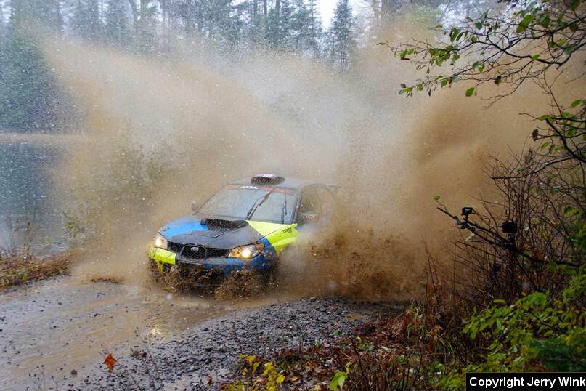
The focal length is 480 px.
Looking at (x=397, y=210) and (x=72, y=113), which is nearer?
(x=397, y=210)

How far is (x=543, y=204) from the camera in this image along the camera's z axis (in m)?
4.50

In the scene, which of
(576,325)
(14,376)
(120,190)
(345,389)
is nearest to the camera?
(576,325)

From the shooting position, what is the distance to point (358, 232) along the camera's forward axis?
25.9ft

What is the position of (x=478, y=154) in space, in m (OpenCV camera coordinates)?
(3.61, -0.80, 9.29)

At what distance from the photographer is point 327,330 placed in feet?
18.5

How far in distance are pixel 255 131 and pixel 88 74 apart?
6.94 metres

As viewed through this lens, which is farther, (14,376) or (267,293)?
(267,293)

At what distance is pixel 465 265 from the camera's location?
4.65 metres

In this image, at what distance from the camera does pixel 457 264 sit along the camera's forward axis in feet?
19.5

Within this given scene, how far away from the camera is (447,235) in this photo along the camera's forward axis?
296 inches

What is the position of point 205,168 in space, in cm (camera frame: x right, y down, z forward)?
(-268, -84, 1468)

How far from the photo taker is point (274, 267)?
7171 mm

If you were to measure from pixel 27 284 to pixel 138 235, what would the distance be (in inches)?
124

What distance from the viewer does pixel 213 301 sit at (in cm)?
698

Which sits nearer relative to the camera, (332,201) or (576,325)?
(576,325)

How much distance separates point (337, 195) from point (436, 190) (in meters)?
1.89

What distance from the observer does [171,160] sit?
13.0 meters

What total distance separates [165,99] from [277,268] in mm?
11109

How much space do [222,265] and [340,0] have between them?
23266 mm

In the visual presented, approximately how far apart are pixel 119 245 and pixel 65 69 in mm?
17009

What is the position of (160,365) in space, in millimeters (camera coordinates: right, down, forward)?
(-1365, 1751, 4912)

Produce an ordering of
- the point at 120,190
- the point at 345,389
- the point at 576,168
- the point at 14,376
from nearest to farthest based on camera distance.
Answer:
1. the point at 345,389
2. the point at 576,168
3. the point at 14,376
4. the point at 120,190
